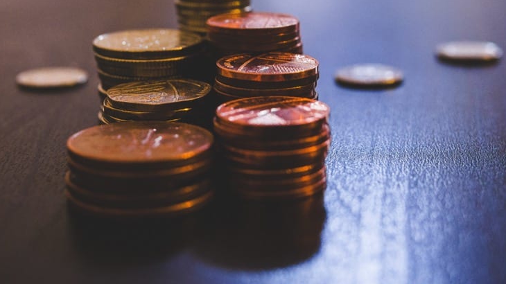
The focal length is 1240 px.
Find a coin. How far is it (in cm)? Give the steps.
Pixel: (140, 145)
Endpoints: (67, 146), (211, 143)
Apparent size = √((211 − 67)² + (146 − 143)²) = 144 px
True size ≈ 2.6 cm
Depth = focal length × true size / apparent size = 1240 × 2.6 / 144 = 22.4 cm
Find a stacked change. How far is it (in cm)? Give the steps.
Pixel: (140, 169)
Endpoints: (66, 174), (211, 165)
Apparent size = √((211 − 66)² + (174 − 165)²) = 145 px
True size ≈ 2.5 cm
Depth = focal length × true size / apparent size = 1240 × 2.5 / 145 = 21.4 cm
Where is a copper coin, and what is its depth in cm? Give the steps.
Pixel: (143, 211)
Endpoints: (77, 209), (212, 199)
Apparent size = √((212 − 77)² + (209 − 199)²) = 135 px
True size ≈ 2.3 cm
Depth = focal length × true size / apparent size = 1240 × 2.3 / 135 = 21.1 cm
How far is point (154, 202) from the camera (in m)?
0.212
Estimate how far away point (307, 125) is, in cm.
22.5
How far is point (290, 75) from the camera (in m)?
0.250
